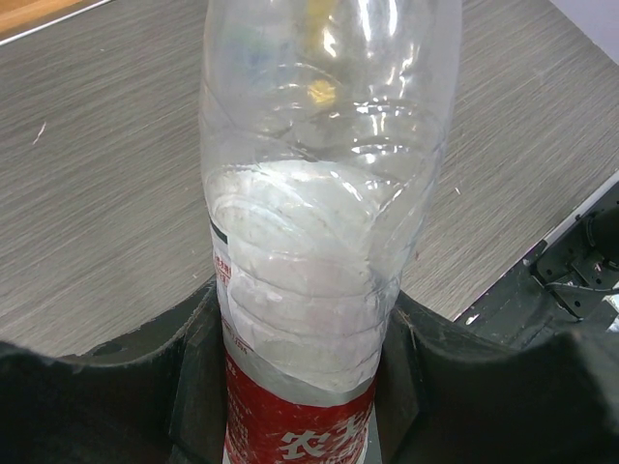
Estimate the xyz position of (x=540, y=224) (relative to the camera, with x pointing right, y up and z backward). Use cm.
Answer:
(25.3, 1.0, -41.5)

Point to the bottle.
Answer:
[309, 242]

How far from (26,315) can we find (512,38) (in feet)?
2.092

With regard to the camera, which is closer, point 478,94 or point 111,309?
point 111,309

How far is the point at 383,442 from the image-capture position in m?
0.116

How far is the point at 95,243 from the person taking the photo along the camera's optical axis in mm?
327

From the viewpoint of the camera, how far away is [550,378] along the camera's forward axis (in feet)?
0.136

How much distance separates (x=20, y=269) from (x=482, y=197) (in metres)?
0.445

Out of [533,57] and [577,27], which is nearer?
[533,57]

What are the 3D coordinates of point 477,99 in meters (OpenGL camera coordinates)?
(0.205, 0.166, -0.462)

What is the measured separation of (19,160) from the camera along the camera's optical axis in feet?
1.116

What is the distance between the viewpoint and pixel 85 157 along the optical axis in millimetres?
352

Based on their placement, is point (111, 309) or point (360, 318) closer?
point (360, 318)

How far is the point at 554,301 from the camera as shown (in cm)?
38.5

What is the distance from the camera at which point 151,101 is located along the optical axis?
384 mm

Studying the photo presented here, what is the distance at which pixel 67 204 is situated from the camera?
1.097 ft

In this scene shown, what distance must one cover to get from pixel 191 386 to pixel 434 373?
0.055 metres

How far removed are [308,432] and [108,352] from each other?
6.0cm
